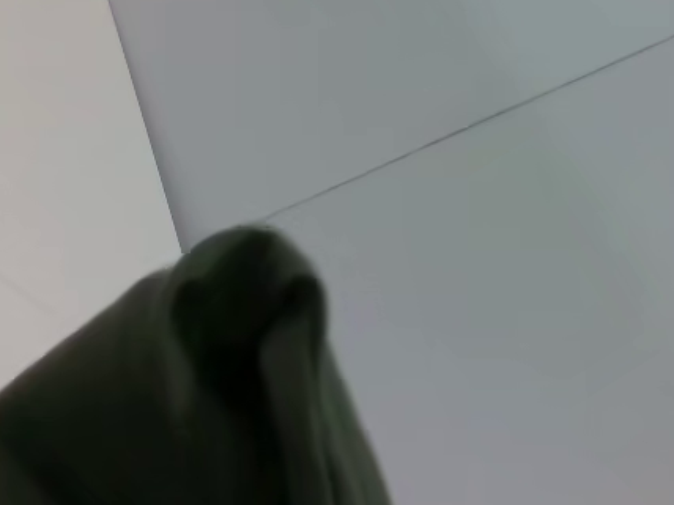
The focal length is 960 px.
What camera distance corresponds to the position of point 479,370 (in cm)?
76.7

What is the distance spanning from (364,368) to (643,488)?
23.0 cm

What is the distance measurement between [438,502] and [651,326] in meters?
0.213

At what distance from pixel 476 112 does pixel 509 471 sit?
0.319 metres

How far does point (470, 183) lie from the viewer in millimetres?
834

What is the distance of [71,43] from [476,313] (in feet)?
1.327

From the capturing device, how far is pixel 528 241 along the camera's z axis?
0.800 metres

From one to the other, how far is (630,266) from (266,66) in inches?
15.65

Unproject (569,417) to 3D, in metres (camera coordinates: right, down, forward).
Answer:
(0.177, 0.126, 0.735)

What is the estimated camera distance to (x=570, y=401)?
740 mm

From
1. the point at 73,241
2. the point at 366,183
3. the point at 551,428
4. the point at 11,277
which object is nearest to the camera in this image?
the point at 11,277

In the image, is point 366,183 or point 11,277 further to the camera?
point 366,183

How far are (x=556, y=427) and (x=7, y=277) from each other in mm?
434

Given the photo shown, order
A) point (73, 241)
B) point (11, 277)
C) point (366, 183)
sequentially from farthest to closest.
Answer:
1. point (366, 183)
2. point (73, 241)
3. point (11, 277)

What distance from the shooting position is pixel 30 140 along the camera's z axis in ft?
1.957

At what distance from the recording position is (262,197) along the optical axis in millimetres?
881

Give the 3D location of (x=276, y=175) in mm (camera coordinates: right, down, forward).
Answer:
(-56, -72, 886)

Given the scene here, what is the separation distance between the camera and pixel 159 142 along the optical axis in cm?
93.4

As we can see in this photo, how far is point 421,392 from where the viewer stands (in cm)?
77.2

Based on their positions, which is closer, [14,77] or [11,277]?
[11,277]

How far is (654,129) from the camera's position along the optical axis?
81.0cm

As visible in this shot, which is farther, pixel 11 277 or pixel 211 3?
pixel 211 3

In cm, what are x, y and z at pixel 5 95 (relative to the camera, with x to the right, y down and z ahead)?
(-20.1, -9.6, 58.7)
